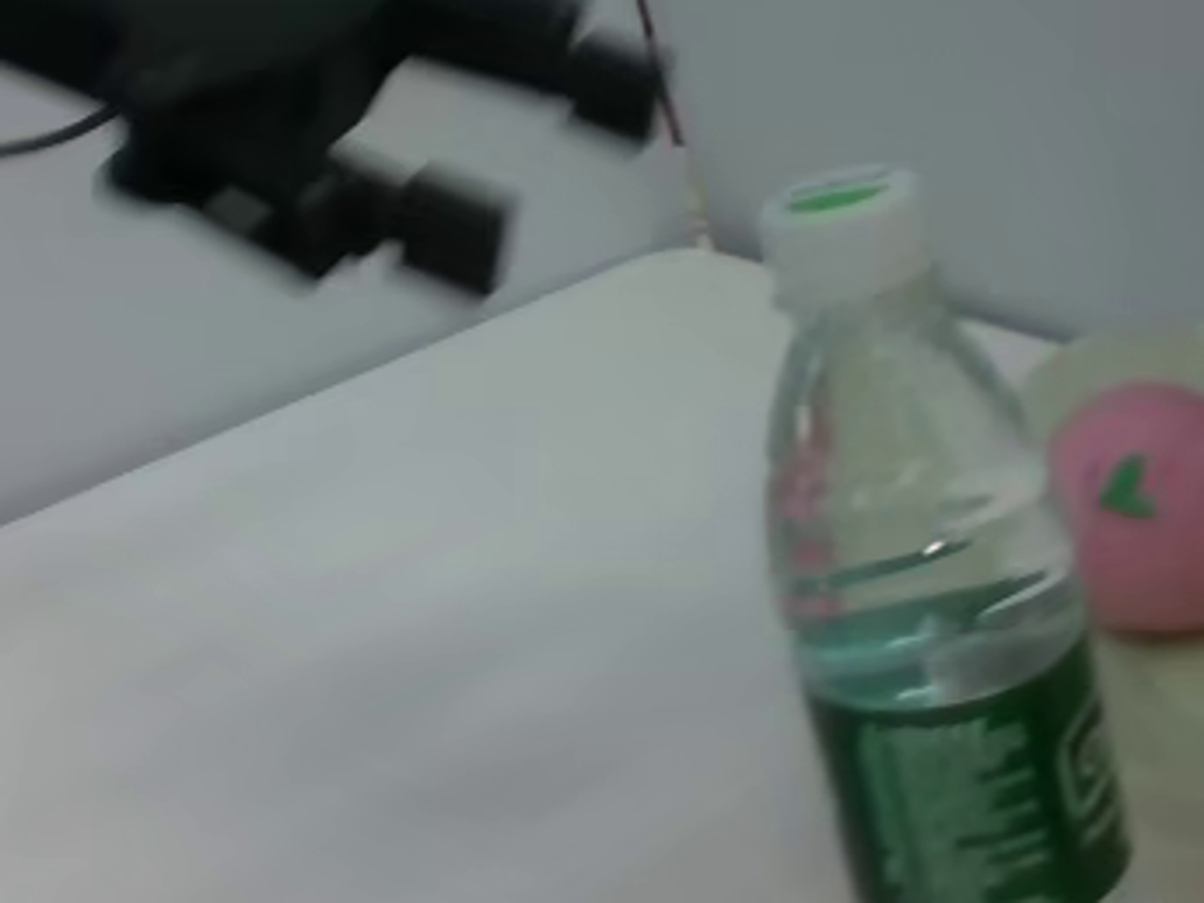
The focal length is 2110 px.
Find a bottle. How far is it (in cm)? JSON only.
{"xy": [925, 561], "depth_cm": 40.3}
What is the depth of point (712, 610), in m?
0.650
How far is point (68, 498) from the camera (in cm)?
89.7
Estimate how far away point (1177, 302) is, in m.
0.710
